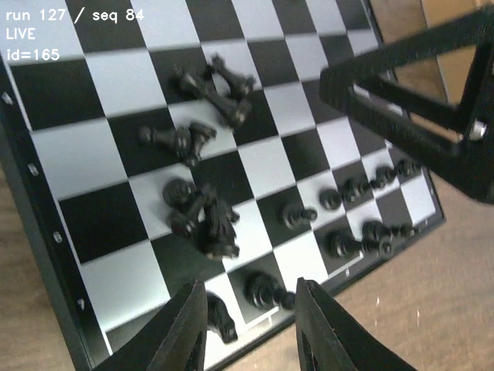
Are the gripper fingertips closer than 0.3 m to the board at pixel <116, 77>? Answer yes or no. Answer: yes
